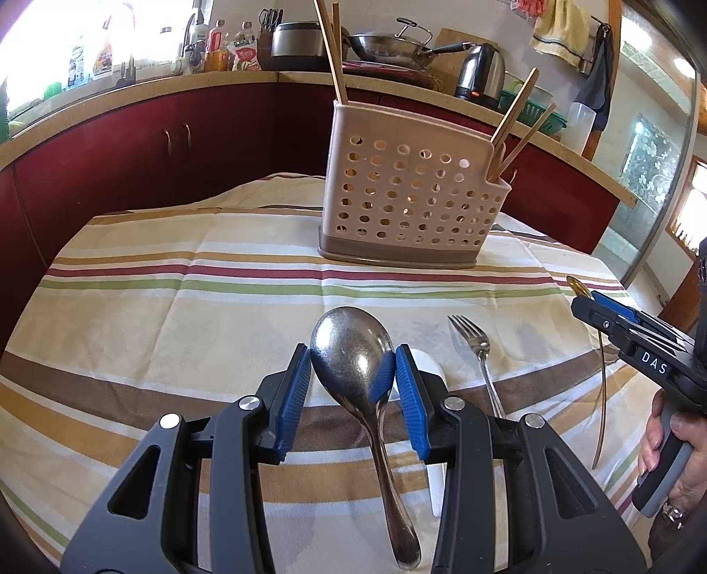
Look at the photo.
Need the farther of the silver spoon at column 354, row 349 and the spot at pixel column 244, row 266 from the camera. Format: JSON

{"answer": "spot at pixel column 244, row 266"}

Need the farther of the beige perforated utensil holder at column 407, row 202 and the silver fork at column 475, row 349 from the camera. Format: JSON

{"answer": "beige perforated utensil holder"}

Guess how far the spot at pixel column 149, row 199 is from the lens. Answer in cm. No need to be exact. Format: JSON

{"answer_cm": 48}

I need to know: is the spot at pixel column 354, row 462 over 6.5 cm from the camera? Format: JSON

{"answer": true}

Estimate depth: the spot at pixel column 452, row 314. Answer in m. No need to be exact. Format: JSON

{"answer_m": 0.24}

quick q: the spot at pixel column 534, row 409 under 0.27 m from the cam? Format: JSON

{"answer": true}

